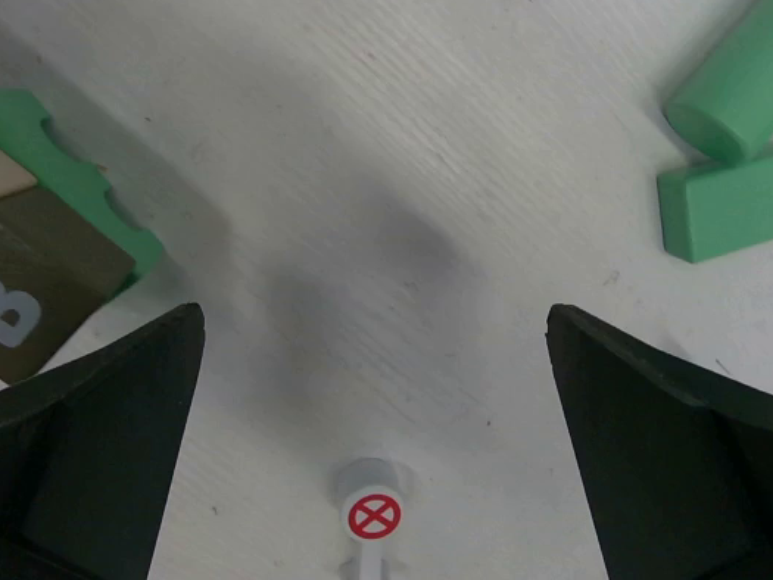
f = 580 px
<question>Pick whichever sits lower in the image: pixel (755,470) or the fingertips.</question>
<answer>pixel (755,470)</answer>
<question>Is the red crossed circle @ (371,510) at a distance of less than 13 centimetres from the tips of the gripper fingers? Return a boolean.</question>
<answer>true</answer>
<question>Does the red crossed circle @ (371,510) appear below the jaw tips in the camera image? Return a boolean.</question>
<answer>true</answer>
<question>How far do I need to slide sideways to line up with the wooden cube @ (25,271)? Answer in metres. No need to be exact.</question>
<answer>left: 0.07 metres</answer>
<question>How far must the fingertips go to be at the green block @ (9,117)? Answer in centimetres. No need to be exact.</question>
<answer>10 centimetres</answer>
